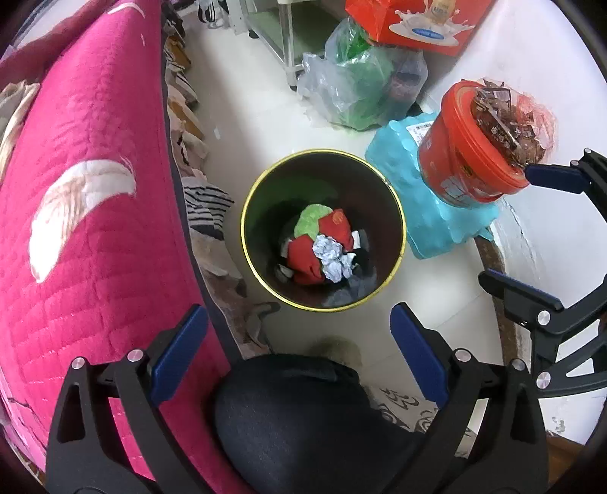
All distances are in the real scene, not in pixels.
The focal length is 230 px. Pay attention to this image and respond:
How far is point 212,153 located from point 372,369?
2.392 feet

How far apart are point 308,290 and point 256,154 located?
0.387 meters

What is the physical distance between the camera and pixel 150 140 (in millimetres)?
251

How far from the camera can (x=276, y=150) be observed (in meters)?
0.602

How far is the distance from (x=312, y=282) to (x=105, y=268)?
0.401m

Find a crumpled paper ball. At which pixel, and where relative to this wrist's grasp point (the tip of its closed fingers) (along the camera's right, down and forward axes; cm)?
(333, 257), offset (7.2, -0.7, 33.5)

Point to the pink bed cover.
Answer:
(87,197)

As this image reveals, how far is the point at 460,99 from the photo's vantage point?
0.246 meters

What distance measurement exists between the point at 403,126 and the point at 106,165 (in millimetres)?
527

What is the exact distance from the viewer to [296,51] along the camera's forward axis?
46.8 cm

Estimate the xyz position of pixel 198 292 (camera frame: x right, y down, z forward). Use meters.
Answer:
(-0.128, 0.063, 0.280)

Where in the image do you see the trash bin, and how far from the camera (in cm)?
(323, 232), 47.9 cm

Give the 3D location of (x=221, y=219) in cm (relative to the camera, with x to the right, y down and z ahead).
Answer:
(-17.7, -5.6, 52.1)

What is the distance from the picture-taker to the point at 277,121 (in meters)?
0.618

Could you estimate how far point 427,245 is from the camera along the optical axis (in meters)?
0.481

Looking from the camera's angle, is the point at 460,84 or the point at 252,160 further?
the point at 252,160

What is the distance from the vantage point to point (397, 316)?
101 mm

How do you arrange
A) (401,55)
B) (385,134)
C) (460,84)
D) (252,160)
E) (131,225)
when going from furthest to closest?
1. (252,160)
2. (385,134)
3. (401,55)
4. (460,84)
5. (131,225)

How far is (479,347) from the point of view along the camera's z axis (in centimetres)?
49.2

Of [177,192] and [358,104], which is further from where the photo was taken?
[358,104]
